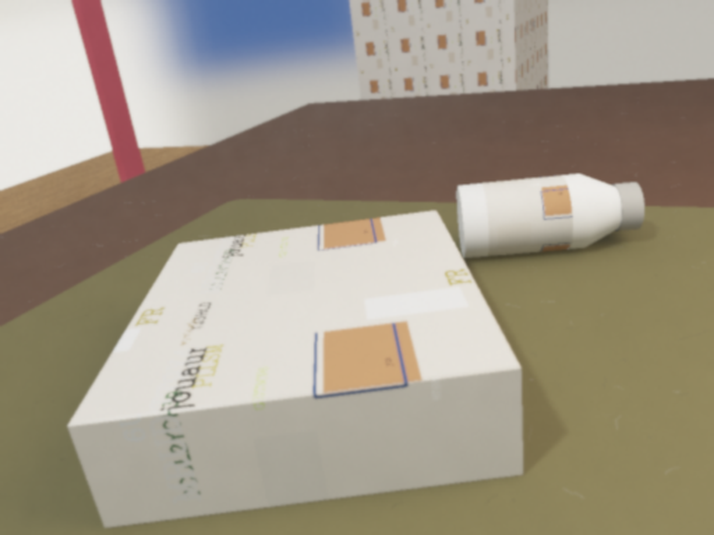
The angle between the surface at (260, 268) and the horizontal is 0 deg.
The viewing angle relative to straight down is 67 deg.
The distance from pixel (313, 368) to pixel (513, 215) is 21 centimeters.
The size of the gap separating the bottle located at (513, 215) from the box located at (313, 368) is 2 centimeters.
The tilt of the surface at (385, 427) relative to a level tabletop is 90 deg.
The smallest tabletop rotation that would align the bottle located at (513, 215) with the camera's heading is 84 deg.
